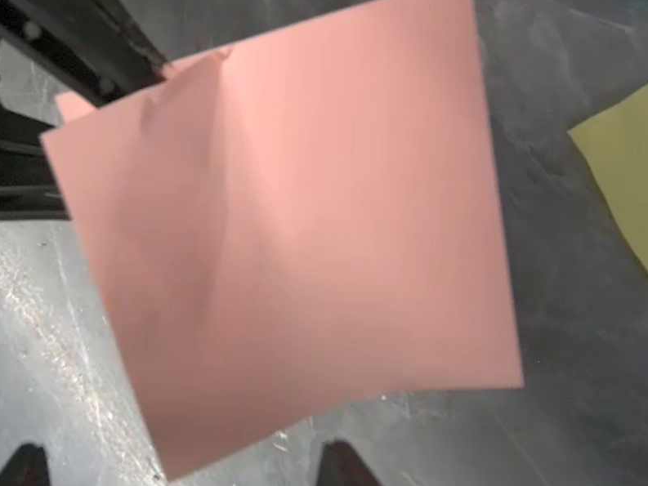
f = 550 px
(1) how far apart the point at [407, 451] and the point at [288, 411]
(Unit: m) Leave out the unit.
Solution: 0.173
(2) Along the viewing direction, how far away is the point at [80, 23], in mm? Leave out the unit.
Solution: 80
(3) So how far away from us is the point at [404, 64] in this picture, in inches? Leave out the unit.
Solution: 3.7
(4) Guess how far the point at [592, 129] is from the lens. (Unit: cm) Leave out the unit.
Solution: 29.3
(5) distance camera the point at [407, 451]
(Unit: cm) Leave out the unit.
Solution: 28.1
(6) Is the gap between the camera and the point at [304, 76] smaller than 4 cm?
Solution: no
